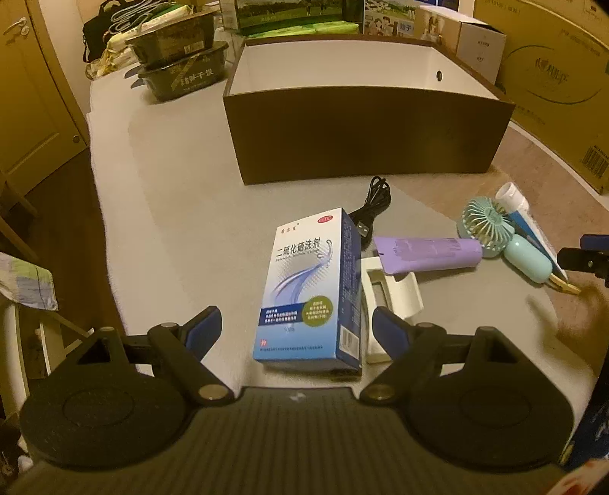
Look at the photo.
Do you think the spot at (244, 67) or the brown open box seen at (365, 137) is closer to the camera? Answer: brown open box seen at (365, 137)
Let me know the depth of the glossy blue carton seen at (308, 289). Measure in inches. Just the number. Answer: 7.6
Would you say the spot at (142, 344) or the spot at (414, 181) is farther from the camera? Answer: spot at (414, 181)
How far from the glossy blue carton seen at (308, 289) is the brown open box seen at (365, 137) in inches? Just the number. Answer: 7.3
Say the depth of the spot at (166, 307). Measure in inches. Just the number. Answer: 9.8
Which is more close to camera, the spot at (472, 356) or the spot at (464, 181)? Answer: spot at (472, 356)
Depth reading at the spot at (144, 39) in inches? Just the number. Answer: 15.2
